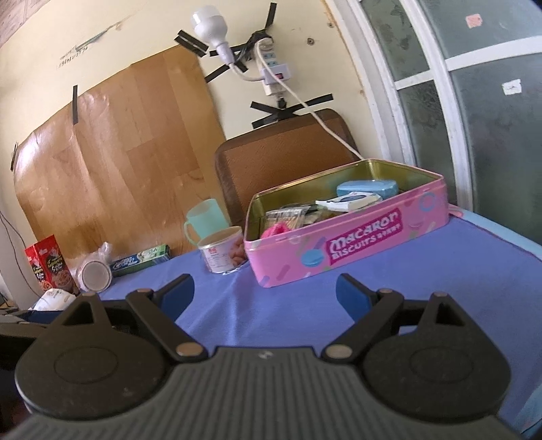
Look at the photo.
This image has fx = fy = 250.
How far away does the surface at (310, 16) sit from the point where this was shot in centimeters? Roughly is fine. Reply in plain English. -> The surface at (310, 16) is at a depth of 54 cm.
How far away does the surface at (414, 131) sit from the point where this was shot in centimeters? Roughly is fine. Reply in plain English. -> The surface at (414, 131) is at a depth of 54 cm.
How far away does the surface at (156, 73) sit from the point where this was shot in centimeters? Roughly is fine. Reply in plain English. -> The surface at (156, 73) is at a depth of 54 cm.
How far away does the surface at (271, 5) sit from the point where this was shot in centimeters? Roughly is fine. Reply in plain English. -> The surface at (271, 5) is at a depth of 52 cm.
